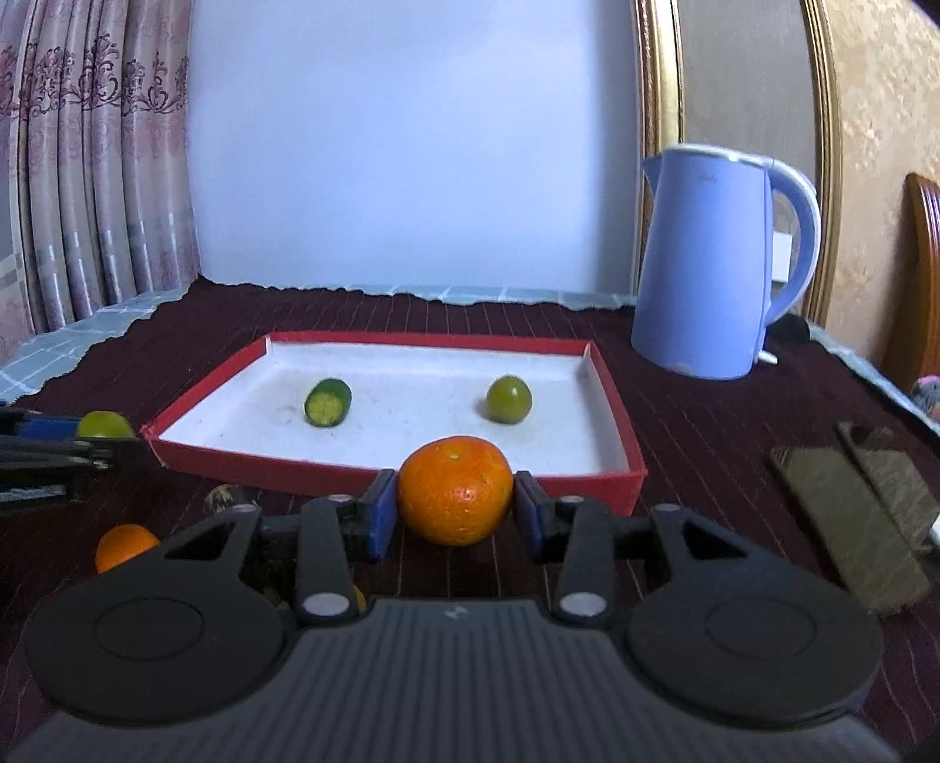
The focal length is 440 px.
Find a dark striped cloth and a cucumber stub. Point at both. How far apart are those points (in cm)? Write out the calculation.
Dark striped cloth: at (706, 435), depth: about 30.2 cm
Cucumber stub: at (328, 404), depth: about 31.7 cm
Offset in the image plane: about 29.4 cm
Depth offset = 31.7 - 30.2 = 1.5 cm
Total distance = sqrt(offset in the image plane^2 + depth offset^2) = sqrt(29.4^2 + 1.5^2) = 29.4 cm
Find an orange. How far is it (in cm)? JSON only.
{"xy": [455, 483], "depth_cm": 12.5}
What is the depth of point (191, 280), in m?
1.190
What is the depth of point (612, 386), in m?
0.308
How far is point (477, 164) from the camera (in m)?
0.852
